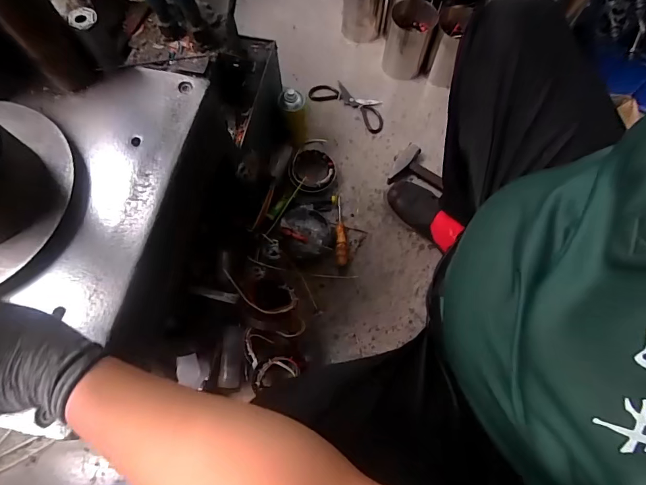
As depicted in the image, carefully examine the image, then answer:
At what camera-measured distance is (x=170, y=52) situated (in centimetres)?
64.6

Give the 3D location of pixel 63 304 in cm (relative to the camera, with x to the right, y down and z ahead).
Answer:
(-28.5, 6.8, 41.0)

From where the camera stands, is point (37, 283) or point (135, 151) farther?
point (135, 151)

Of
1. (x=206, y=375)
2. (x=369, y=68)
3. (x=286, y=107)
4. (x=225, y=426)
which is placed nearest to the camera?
(x=225, y=426)

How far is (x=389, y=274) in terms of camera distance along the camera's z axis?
0.877 meters

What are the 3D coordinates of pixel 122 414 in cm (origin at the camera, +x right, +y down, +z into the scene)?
(-14.9, 12.8, 27.7)

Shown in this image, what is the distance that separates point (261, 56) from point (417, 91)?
49.3 cm

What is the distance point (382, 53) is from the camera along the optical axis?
111.7 cm

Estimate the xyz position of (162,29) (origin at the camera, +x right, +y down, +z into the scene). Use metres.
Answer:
(-0.273, -0.363, 0.637)

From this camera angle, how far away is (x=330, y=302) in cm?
85.1

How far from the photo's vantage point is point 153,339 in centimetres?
70.3

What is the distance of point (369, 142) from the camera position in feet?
3.290

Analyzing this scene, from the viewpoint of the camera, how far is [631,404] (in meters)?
0.196

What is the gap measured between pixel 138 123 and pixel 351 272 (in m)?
0.544

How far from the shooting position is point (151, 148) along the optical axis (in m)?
0.482

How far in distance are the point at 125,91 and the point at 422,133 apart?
752 millimetres

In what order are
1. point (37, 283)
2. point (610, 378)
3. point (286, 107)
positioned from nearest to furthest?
point (610, 378), point (37, 283), point (286, 107)

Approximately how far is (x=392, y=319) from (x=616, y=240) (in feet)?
1.966

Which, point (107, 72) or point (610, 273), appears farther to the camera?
point (107, 72)

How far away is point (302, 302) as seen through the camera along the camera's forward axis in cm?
84.5

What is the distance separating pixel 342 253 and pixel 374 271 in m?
0.090

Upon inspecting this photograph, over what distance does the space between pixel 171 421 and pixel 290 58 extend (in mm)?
1047
